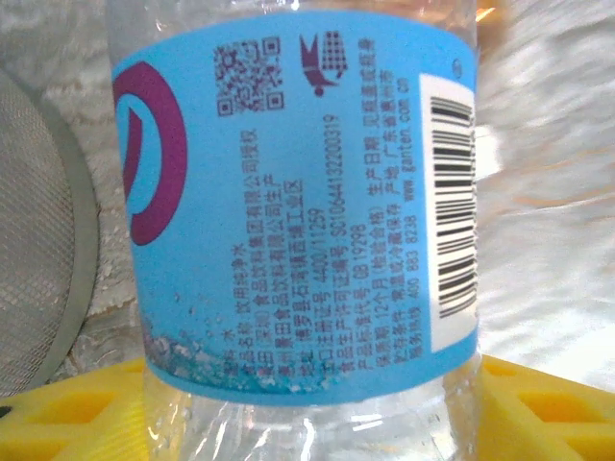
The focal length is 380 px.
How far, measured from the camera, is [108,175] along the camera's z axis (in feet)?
0.642

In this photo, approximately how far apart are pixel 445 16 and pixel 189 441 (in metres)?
0.082

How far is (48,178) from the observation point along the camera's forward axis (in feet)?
0.549

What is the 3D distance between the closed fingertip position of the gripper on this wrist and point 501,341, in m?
0.113

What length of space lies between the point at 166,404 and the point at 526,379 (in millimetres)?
68

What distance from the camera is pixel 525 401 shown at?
0.067 metres

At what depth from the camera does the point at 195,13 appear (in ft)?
0.178

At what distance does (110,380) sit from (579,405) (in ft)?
0.288

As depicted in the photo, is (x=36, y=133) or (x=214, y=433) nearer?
(x=214, y=433)

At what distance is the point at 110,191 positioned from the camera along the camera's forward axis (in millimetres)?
195

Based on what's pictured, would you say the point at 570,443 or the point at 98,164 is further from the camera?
the point at 98,164

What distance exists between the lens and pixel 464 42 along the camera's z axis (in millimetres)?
65

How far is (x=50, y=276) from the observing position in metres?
0.165

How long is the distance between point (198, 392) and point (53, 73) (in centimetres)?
21.6

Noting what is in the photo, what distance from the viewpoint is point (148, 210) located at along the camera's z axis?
0.204 feet

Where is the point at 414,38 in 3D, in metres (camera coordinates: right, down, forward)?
(0.016, -0.029, 0.057)

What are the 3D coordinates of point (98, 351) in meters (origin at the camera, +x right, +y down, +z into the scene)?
(-0.111, 0.062, 0.194)

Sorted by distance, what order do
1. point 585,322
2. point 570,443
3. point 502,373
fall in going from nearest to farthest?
1. point 570,443
2. point 502,373
3. point 585,322

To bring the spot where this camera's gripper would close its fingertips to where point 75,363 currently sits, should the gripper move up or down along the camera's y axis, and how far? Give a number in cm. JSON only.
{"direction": "down", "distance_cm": 3.4}

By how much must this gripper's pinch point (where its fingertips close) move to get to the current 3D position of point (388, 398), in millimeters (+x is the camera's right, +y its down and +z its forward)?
(11, -8, -33)

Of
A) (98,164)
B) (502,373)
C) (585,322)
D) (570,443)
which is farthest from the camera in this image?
(98,164)

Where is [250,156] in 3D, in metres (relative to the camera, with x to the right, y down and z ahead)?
(-0.009, -0.011, 0.054)

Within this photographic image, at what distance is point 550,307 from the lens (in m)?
0.165

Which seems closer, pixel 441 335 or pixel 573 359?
pixel 441 335

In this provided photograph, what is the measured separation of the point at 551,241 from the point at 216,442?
164 mm

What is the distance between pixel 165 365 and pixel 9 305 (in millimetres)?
123

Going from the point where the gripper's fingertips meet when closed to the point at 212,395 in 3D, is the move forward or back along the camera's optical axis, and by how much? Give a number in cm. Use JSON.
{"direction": "back", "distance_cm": 3.3}
